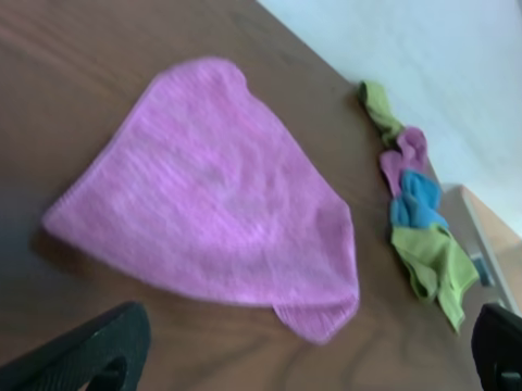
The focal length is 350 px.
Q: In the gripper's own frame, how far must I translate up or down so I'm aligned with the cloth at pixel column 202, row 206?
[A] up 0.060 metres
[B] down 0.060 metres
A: [B] down 0.060 metres
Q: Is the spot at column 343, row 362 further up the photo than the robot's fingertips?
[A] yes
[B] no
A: [B] no
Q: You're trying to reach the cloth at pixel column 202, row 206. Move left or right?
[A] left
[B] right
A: [A] left
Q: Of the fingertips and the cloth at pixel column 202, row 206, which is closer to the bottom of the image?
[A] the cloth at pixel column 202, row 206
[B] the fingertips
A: [B] the fingertips
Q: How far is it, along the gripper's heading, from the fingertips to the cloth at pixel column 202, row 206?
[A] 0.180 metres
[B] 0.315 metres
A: [A] 0.180 metres
